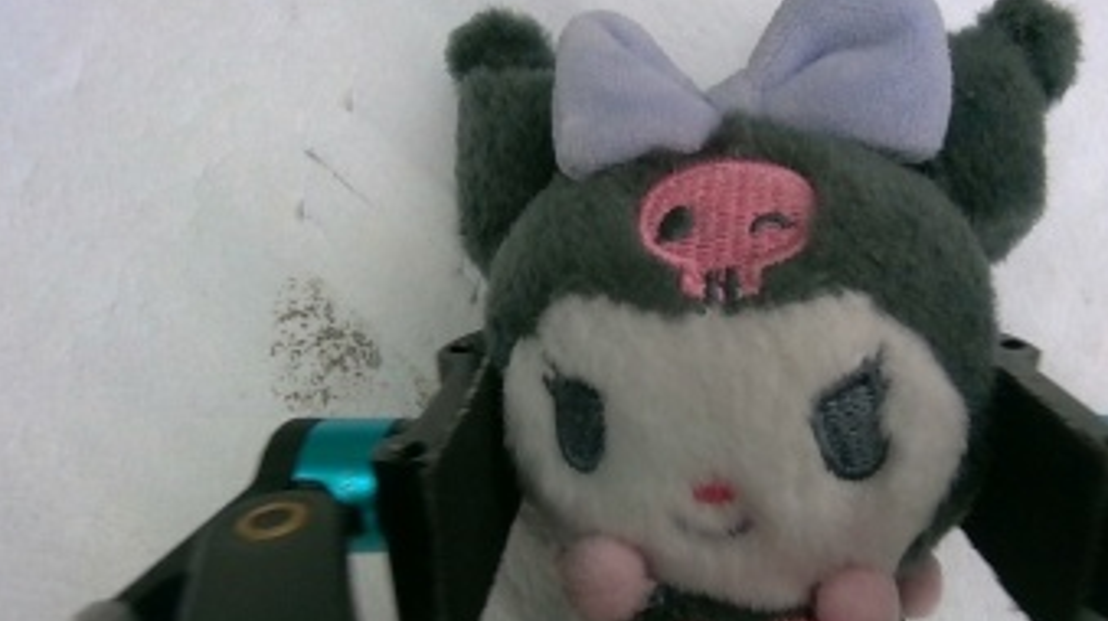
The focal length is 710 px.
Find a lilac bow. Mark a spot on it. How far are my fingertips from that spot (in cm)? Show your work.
Where the fingertips would meet: at (709, 387), depth ≈ 11.2 cm
Lilac bow: at (848, 73), depth ≈ 8.2 cm
Ahead = object depth − fingertip depth = 8.2 − 11.2 = -3.0 cm
Right of the fingertips ≈ 1.4 cm
Down from the fingertips ≈ -3.8 cm
Total distance = √(ahead² + right² + down²) = √((-3.0)² + 1.4² + (-3.8)²) = 5.0 cm
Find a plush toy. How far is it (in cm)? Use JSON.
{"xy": [737, 240], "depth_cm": 7.3}
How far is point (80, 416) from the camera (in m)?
0.119
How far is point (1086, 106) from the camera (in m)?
0.131
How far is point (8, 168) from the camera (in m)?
0.124
